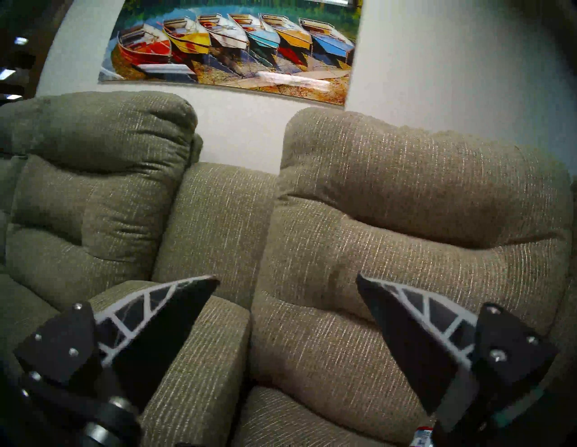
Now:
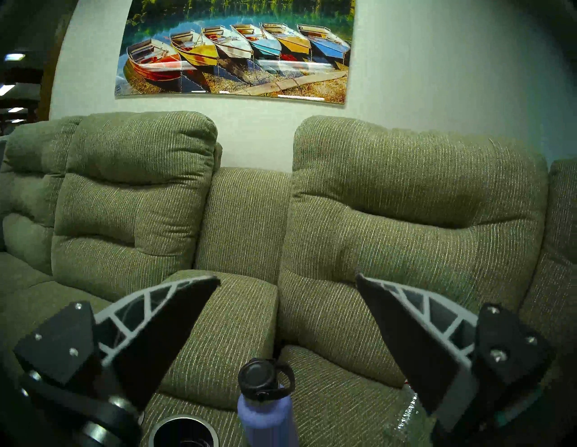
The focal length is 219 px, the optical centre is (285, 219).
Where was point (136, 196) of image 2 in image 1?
[90, 184]
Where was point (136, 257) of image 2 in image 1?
[80, 258]
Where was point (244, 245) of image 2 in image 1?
[214, 255]
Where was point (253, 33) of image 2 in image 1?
[250, 24]
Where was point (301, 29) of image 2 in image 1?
[303, 23]
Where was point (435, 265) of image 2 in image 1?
[458, 295]
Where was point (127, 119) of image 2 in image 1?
[95, 97]
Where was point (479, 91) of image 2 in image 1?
[488, 105]
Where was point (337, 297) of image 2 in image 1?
[326, 331]
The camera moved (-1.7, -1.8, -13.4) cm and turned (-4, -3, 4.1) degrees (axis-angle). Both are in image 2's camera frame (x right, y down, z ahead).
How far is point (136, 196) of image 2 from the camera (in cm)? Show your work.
Same point in image 1: (90, 184)
Lens distortion: too large to triangulate
Estimated depth ≈ 66.2 cm
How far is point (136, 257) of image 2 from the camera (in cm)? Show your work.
Same point in image 1: (80, 258)
Lens distortion: too large to triangulate
Estimated depth ≈ 63.0 cm
